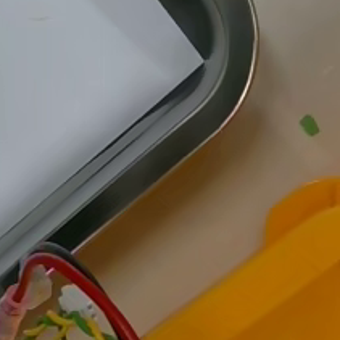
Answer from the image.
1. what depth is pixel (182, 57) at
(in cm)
23.7 cm.
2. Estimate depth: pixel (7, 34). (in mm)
247 mm.
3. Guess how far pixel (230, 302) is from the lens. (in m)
0.192 m.
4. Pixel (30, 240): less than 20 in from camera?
Yes.
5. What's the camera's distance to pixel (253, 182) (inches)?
10.0 in.
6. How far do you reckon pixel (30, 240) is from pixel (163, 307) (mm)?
65 mm.
